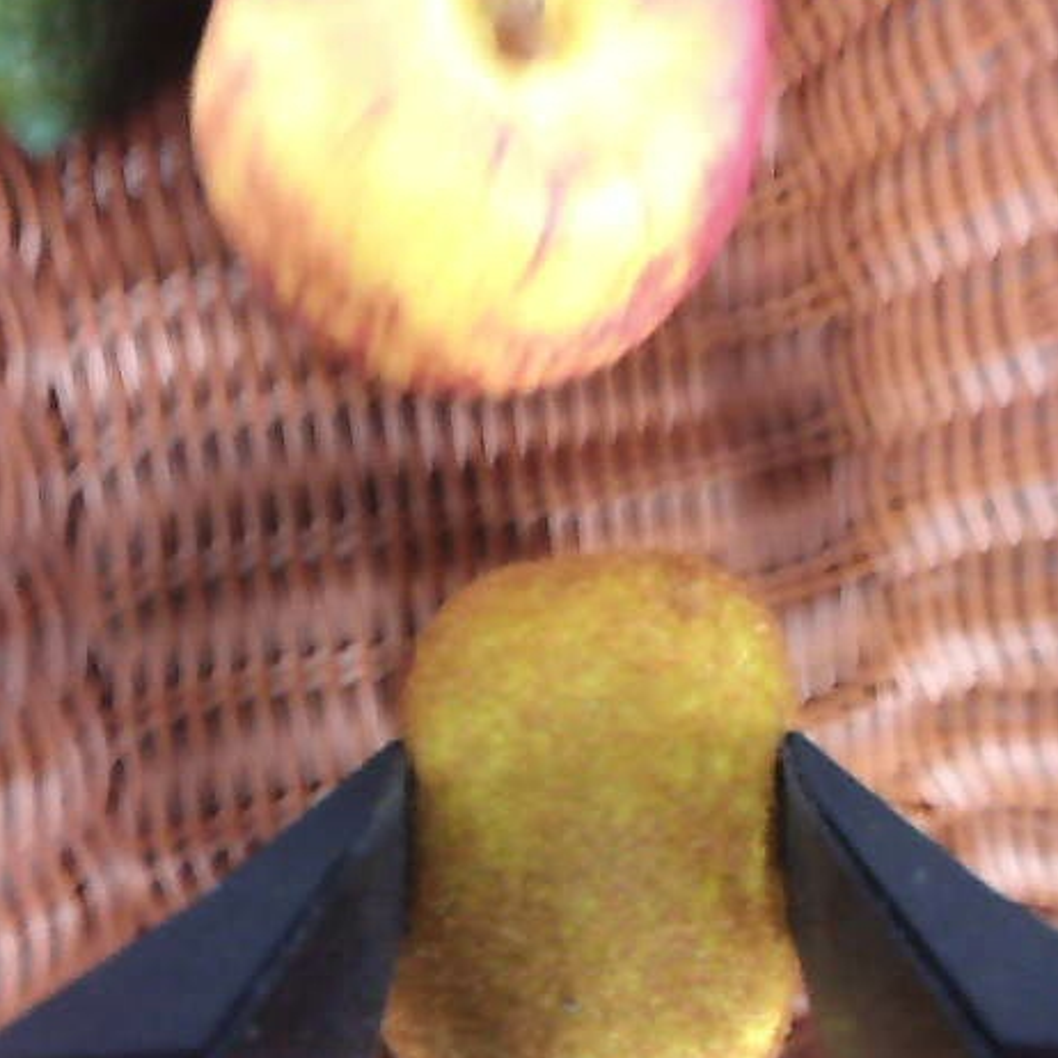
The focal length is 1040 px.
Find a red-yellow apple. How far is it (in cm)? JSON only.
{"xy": [477, 152], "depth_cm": 11.1}
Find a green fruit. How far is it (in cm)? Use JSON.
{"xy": [10, 35], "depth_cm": 13.3}
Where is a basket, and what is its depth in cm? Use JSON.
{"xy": [997, 543], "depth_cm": 16.0}
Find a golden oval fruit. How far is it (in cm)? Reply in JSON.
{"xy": [594, 885], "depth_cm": 11.0}
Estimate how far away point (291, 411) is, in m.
0.172
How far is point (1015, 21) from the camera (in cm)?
14.5
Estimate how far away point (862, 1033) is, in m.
0.092
